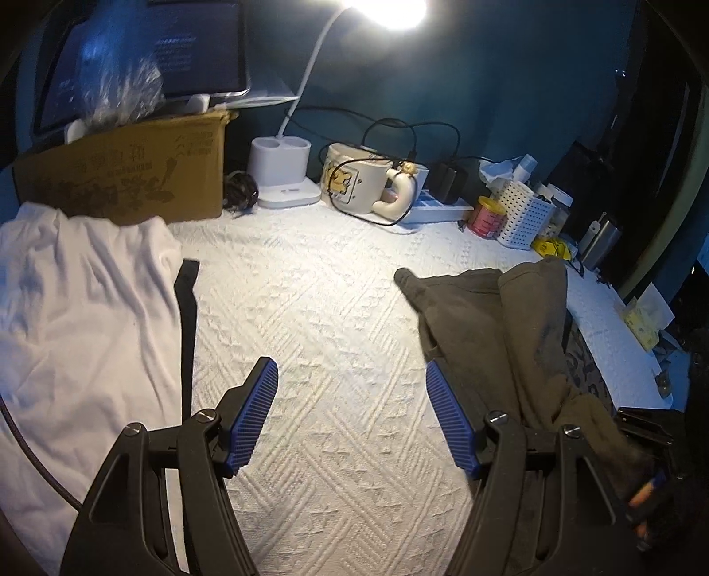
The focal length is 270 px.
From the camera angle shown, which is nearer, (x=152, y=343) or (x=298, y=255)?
(x=152, y=343)

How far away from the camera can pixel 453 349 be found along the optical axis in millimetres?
228

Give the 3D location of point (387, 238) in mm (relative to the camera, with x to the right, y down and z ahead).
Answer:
(48, -76, 361)

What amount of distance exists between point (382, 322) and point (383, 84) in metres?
0.336

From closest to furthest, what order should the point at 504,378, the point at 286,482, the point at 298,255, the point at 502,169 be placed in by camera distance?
the point at 286,482
the point at 504,378
the point at 298,255
the point at 502,169

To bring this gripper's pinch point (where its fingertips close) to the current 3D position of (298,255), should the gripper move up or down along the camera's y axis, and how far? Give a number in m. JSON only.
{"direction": "up", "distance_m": 0.076}

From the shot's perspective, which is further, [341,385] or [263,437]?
[341,385]

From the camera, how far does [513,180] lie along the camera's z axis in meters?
0.413

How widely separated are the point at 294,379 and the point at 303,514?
9.8 cm

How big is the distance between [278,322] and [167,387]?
0.348ft

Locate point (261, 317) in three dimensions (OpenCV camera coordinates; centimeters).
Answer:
(-7.6, 1.9, 21.9)

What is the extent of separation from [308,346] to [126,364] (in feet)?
0.469

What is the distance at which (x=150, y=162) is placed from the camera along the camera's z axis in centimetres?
19.2

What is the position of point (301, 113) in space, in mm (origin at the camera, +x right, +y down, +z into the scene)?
(-76, -267, 336)

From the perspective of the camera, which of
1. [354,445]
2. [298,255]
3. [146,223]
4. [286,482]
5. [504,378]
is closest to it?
[286,482]

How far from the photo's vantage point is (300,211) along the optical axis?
350 mm

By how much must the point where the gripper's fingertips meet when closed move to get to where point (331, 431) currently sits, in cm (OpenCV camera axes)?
(-1.4, 5.8, 4.0)

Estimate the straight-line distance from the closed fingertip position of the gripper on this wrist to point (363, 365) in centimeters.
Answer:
8.8

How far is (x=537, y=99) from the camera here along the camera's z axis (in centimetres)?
29.5

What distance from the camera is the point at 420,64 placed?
0.278 m

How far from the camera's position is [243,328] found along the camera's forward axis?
206 mm

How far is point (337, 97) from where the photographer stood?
0.327 metres

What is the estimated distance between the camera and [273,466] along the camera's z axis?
0.142 meters

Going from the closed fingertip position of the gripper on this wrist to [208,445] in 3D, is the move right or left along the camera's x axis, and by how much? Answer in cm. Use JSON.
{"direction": "left", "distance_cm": 4.1}

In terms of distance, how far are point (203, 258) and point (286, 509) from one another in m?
0.230

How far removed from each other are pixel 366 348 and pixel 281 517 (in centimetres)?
15.0
